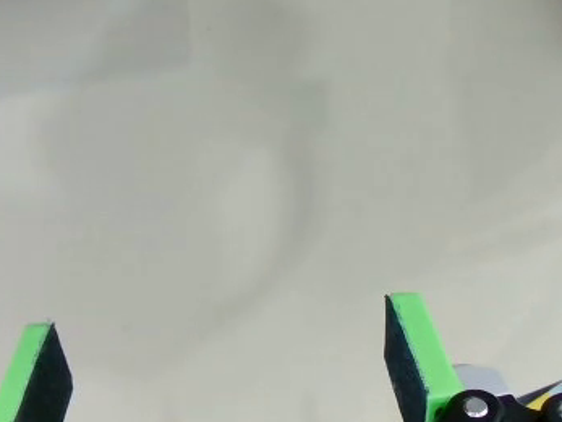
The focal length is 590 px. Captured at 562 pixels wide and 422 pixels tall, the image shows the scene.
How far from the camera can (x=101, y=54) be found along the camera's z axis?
301 millimetres

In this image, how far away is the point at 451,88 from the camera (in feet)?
1.16

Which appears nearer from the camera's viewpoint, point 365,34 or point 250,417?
point 365,34

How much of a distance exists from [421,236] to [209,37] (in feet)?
0.62

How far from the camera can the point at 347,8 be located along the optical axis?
12.64 inches

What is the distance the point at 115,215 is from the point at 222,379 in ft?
0.46

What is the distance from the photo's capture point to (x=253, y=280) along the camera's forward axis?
1.221ft

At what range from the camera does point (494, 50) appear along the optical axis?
35.0 cm

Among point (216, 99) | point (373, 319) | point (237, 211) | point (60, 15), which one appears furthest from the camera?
point (373, 319)

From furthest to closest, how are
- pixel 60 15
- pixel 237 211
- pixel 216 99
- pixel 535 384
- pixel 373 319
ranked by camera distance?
pixel 535 384 > pixel 373 319 > pixel 237 211 > pixel 216 99 > pixel 60 15

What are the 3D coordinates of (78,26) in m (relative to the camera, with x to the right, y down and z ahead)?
(-0.109, -0.099, 0.293)

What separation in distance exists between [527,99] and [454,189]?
79 mm

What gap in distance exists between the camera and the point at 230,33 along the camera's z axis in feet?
1.02

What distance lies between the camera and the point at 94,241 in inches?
13.39

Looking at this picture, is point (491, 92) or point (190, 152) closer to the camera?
point (190, 152)

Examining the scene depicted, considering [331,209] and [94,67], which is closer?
[94,67]

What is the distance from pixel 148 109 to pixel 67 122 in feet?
0.15

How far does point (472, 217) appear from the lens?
0.39 metres

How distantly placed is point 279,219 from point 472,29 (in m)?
0.17

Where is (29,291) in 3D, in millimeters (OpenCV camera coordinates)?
(-156, 53, 344)

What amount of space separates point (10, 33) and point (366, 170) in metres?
0.23

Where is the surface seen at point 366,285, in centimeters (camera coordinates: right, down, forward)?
(5.8, 5.0, 39.2)

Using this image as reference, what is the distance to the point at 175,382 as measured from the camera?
39.0 cm
